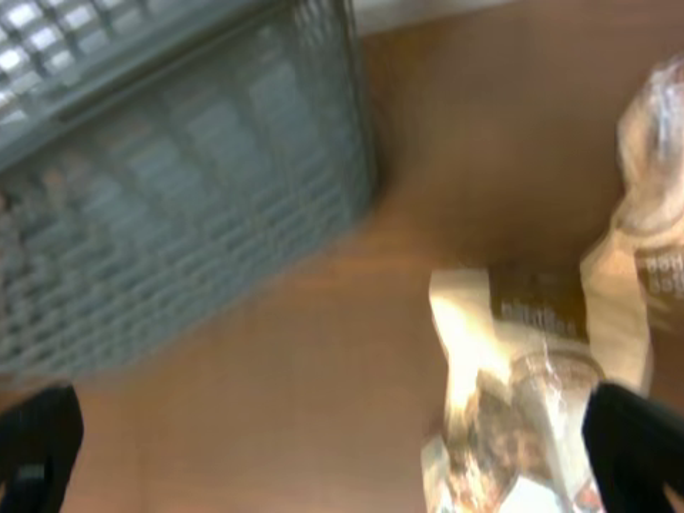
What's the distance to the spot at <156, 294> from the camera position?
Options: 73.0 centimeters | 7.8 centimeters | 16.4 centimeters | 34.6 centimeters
34.6 centimeters
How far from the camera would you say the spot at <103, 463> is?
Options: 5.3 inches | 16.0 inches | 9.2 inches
16.0 inches
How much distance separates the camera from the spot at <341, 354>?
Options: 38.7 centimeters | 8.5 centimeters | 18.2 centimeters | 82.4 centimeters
38.7 centimeters
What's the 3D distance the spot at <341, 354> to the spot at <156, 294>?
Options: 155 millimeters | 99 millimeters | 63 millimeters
155 millimeters
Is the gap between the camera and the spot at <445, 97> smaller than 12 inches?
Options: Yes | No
No
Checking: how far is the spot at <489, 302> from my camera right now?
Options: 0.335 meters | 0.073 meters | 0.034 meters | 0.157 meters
0.335 meters
